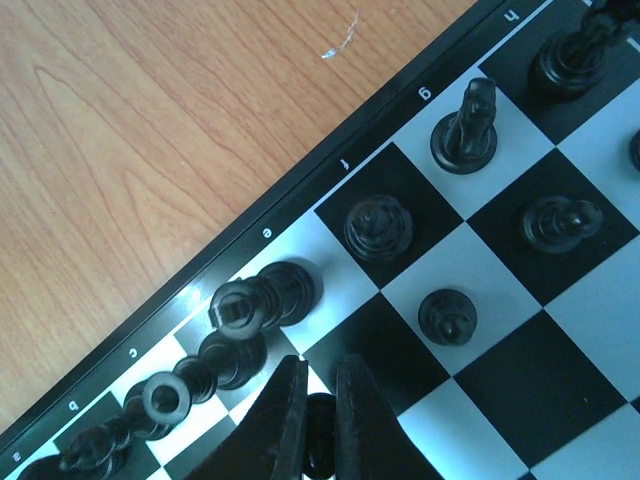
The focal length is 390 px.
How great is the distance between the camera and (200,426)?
127mm

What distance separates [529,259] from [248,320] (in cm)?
7.8

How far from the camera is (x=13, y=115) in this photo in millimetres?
167

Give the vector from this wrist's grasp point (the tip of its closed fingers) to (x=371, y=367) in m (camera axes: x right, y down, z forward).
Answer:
(0.014, 0.004, 0.020)

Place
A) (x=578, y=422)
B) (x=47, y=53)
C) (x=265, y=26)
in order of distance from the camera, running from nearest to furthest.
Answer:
(x=578, y=422) < (x=265, y=26) < (x=47, y=53)

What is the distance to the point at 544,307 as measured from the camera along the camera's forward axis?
10.6cm

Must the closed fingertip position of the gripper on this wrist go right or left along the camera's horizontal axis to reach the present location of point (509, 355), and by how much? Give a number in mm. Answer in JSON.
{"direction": "right", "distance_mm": 51}

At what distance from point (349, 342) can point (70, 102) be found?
0.15 meters

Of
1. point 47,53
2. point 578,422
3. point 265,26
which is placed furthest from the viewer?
point 47,53

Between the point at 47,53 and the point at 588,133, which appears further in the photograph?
the point at 47,53

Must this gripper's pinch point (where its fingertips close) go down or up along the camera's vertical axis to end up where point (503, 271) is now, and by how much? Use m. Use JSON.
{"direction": "up", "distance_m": 0.025}

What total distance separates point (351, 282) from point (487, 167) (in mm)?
51

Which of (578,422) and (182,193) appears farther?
(182,193)

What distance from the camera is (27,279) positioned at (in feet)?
0.54

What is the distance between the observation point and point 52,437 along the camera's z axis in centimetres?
13.9

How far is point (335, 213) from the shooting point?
0.391ft

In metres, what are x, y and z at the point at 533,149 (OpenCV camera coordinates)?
(0.059, -0.025, 0.108)

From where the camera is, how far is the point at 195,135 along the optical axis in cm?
14.9

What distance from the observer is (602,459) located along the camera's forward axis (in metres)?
0.10

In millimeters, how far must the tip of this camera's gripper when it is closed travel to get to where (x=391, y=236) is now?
40

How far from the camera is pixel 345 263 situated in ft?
0.39

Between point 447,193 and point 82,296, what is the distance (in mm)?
145

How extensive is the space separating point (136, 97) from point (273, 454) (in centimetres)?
14.8

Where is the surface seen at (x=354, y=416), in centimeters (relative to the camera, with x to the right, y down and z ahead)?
(0.6, 3.0, 6.5)

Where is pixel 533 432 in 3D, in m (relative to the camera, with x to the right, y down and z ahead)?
(0.058, 0.053, 0.106)

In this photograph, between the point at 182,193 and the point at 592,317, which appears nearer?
the point at 592,317
